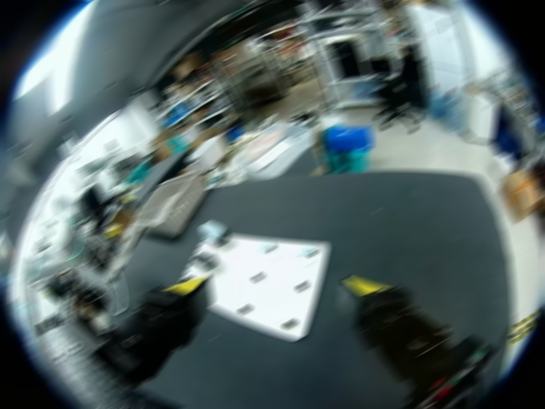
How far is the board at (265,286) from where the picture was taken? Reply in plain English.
Along the camera's viewing axis, the board at (265,286) is 27.8 centimeters out.
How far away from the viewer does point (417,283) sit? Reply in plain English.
The depth of point (417,283) is 18.4 centimeters.
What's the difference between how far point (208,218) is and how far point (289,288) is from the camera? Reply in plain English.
Subtracting the depth of point (289,288) from that of point (208,218) gives 23.1 centimeters.
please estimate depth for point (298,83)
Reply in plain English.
The image puts point (298,83) at a depth of 429.6 centimeters.
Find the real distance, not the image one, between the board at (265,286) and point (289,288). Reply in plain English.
The segment joining the board at (265,286) and point (289,288) has a length of 4.3 centimeters.
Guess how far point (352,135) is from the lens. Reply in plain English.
The depth of point (352,135) is 110.3 centimeters.
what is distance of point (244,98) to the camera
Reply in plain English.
The depth at point (244,98) is 321.3 centimeters.
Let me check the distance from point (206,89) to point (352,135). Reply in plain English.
The direct distance between point (206,89) and point (352,135) works out to 332.7 centimeters.
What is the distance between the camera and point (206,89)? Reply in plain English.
Measured from the camera, point (206,89) is 285.2 centimeters away.
